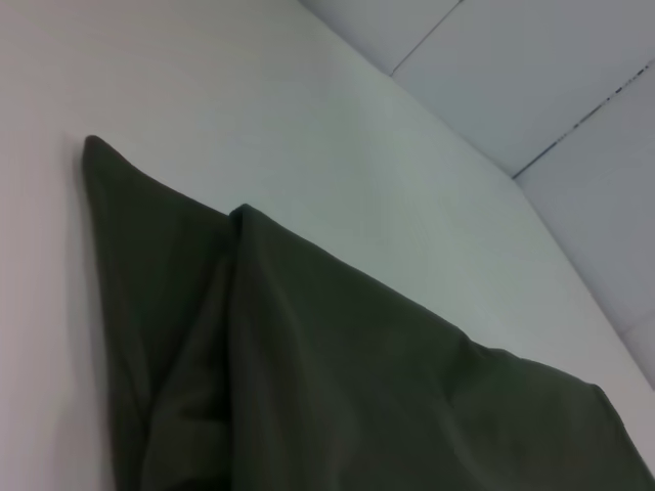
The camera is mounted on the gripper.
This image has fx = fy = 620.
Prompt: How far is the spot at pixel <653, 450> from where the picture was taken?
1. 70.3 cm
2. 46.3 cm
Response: 1

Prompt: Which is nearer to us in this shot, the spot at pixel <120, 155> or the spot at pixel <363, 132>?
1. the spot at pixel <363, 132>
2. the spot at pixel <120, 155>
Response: 2

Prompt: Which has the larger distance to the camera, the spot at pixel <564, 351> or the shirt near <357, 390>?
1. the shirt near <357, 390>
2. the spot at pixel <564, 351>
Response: 2

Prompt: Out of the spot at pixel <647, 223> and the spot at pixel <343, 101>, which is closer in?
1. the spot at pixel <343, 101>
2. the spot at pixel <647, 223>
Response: 1

